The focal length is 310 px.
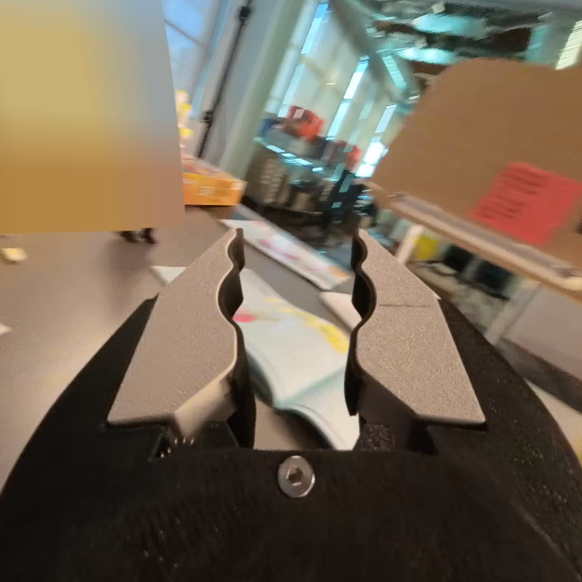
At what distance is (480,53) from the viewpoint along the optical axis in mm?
3410

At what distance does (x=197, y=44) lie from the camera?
291.6 cm

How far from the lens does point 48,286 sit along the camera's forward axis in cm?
24.2

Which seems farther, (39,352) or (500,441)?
(39,352)

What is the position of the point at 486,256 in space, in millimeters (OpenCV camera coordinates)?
(217, -41, 337)

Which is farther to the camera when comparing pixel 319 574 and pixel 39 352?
pixel 39 352

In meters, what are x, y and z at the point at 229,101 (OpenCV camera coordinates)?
(-0.671, -2.103, 3.256)

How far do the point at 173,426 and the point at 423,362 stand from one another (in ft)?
0.184

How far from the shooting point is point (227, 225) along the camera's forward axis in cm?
54.7

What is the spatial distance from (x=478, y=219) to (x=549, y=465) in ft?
1.169

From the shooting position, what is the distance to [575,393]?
278.4 centimetres

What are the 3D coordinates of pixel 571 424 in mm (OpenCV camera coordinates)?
(362, 168, 413)

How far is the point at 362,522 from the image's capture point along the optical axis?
4.9 cm

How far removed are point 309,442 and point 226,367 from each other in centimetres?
16.5

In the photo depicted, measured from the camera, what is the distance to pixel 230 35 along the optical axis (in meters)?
3.025

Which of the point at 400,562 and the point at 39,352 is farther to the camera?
the point at 39,352

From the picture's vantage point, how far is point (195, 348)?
80 millimetres

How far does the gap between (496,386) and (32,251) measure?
334mm

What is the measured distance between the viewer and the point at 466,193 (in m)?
0.360

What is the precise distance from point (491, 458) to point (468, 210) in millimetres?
367

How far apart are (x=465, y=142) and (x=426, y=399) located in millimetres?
419
